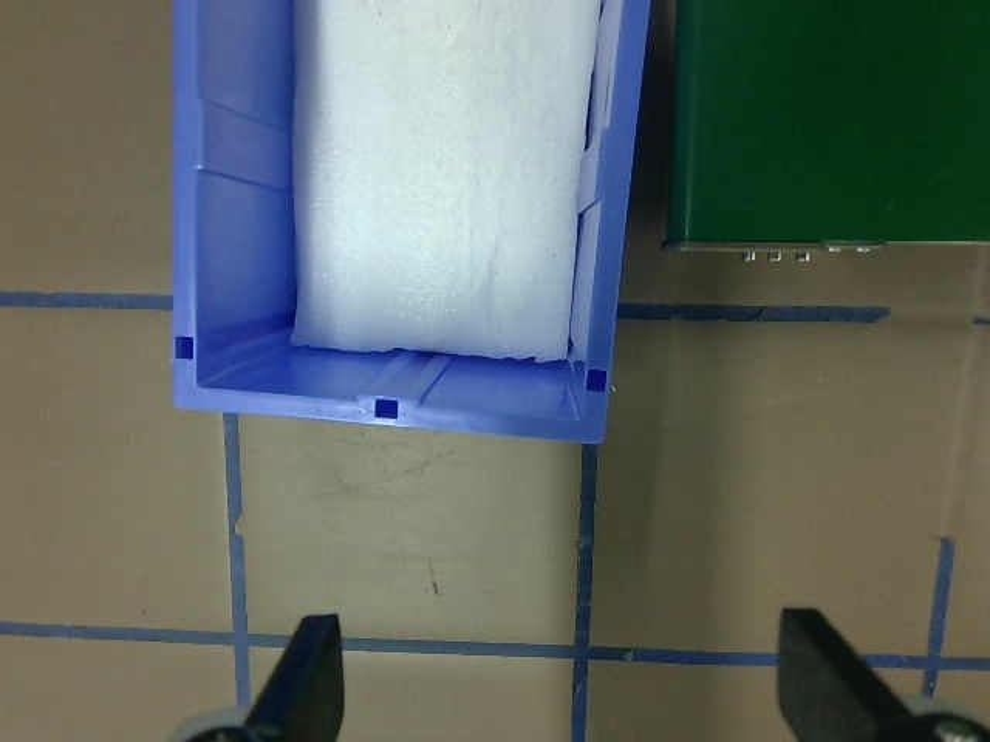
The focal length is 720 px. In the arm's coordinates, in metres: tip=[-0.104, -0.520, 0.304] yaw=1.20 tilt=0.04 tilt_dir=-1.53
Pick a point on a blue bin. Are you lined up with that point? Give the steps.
Blue bin: at (235, 364)
Where the gripper would land: (537, 400)
Error right in the picture: about -0.153 m
Error up in the picture: about 0.039 m
Picture right, in the arm's axes = (cos(yaw), sin(yaw)) = (cos(1.20), sin(1.20)) = (0.362, 0.932)
Picture up, in the arm's axes = (-sin(yaw), cos(yaw)) = (-0.932, 0.362)
Move = error right * picture right + error up * picture up = -0.153 * (0.362, 0.932) + 0.039 * (-0.932, 0.362) = (-0.092, -0.128) m
New position = tip + move = (-0.104, -0.520) + (-0.092, -0.128) = (-0.196, -0.648) m
Distance to move = sqrt((-0.092)^2 + (-0.128)^2) = 0.158 m
Lined up (within 0.02 m)? 0.158 >= 0.02, so no
